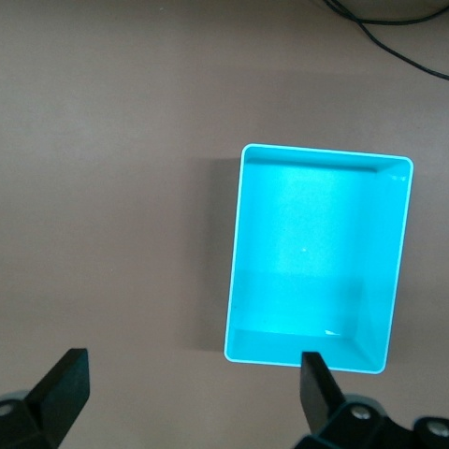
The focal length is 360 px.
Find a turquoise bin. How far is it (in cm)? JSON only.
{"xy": [323, 212], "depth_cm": 61.5}
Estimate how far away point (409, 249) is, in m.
0.619
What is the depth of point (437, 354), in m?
0.635
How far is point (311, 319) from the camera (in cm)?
63.2
